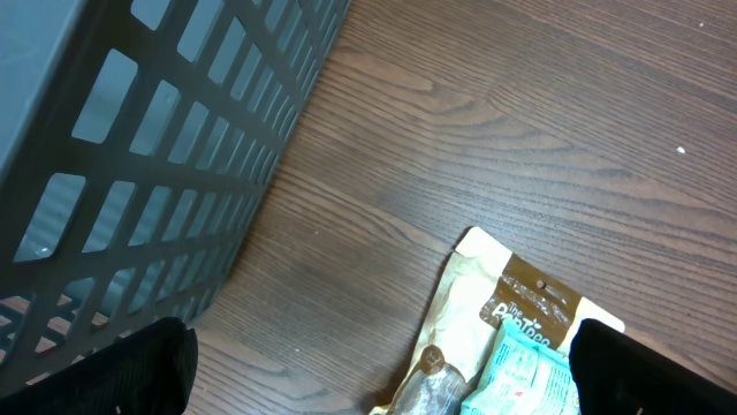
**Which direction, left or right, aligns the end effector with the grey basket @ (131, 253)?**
Left

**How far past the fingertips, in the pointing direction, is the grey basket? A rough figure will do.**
~7 centimetres

